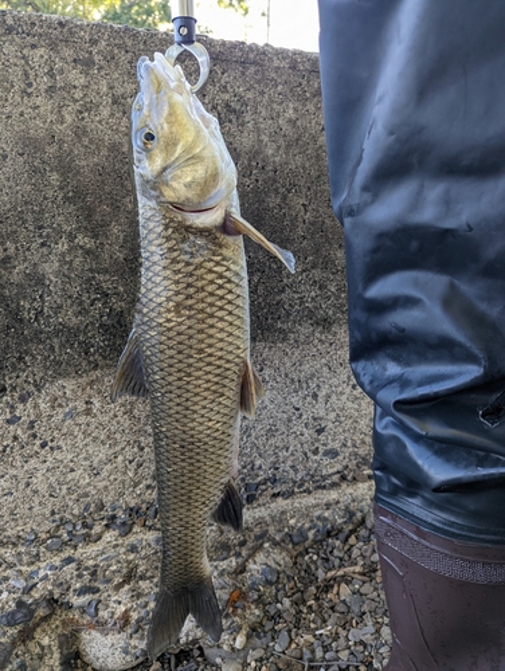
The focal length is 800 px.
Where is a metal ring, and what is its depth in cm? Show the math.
Location: (199, 58)
Endpoints: (172, 44), (207, 75)
Size in the image = √((207 - 172)² + (75 - 44)²) = 47 px
Actual size ≈ 3.7 cm
Distance = focal length × actual size / size in the image = 800 × 3.7 / 47 = 63.0 cm
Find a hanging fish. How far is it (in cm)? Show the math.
Location: (187, 333)
Endpoints: (160, 54), (214, 639)
Size in the image = √((214 - 160)² + (639 - 54)²) = 587 px
Actual size ≈ 49.4 cm
Distance = focal length × actual size / size in the image = 800 × 49.4 / 587 = 67.3 cm
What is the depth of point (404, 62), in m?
0.512
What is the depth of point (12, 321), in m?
0.814
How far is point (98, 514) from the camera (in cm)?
86.4
